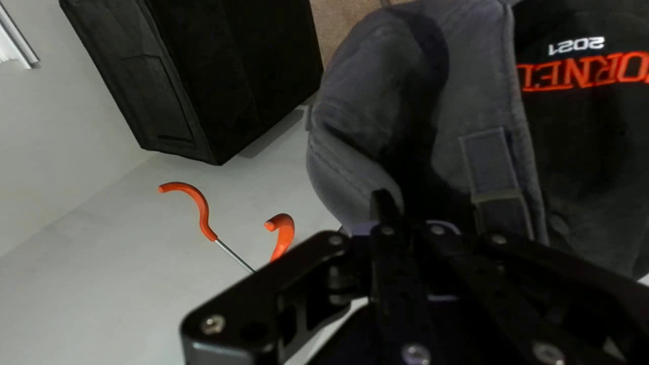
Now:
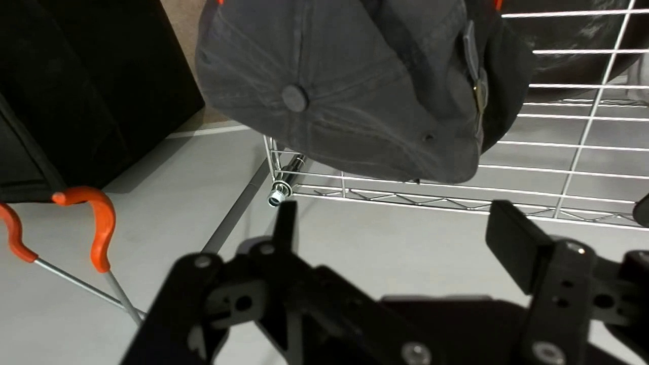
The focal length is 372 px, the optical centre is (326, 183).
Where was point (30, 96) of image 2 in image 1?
[195, 71]
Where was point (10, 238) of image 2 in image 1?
[201, 219]
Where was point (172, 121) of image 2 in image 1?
[297, 98]
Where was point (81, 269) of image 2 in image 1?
[213, 223]
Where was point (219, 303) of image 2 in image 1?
on the gripper
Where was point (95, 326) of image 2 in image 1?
[226, 278]
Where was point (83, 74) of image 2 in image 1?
[235, 52]
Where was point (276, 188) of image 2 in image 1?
hidden
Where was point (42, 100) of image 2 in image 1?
[203, 74]
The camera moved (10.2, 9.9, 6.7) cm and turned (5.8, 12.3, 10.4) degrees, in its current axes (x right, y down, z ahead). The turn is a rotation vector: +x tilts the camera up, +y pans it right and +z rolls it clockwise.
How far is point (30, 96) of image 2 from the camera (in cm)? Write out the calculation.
Same point in image 1: (195, 71)
Lens distortion: small
With the camera's turn undone = (195, 71) rotated by (-5.8, -12.3, -10.4) degrees = (84, 136)
Parallax in x = 84 - 30 = 54 px
Pixels from centre = 84 - 326 = -242 px
Depth = (focal length * move right - pixels from centre * move ahead) / parallax = (372 * 10.2 - (-242) * 6.7) / 54 = (3794.4 - (-1621.4)) / 54 = 5415.8 / 54 = 100.3 cm
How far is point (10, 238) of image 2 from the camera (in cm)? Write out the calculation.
Same point in image 1: (201, 219)
Lens distortion: small
With the camera's turn undone = (201, 219) rotated by (-5.8, -12.3, -10.4) degrees = (114, 296)
Parallax in x = 114 - 10 = 104 px
Pixels from centre = 114 - 326 = -212 px
Depth = (focal length * move right - pixels from centre * move ahead) / parallax = (372 * 10.2 - (-212) * 6.7) / 104 = (3794.4 - (-1420.4)) / 104 = 5214.8 / 104 = 50.1 cm
